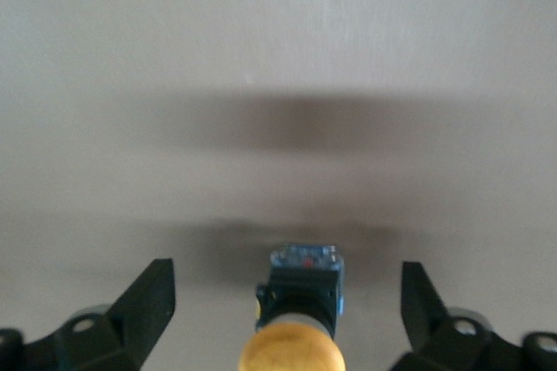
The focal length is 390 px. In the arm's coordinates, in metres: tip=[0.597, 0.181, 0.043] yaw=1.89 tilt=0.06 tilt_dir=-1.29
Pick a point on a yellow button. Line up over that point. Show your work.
Yellow button: pixel (294, 331)
Going straight down, the gripper lands at: (301, 230)
Error right in the image ~ 0.004 m
Error up in the image ~ -0.009 m
Image right, in the arm's axes = (cos(yaw), sin(yaw)) = (cos(1.89), sin(1.89)) = (-0.314, 0.949)
Image up, in the arm's axes = (-sin(yaw), cos(yaw)) = (-0.949, -0.314)
Move = error right * image right + error up * image up = 0.004 * (-0.314, 0.949) + (-0.009) * (-0.949, -0.314) = (0.007, 0.007) m
New position = tip + move = (0.597, 0.181) + (0.007, 0.007) = (0.604, 0.188) m
Distance to move = sqrt(0.007**2 + 0.007**2) = 0.010 m
Already lined up (within 0.02 m)? 0.010 < 0.02, so yes
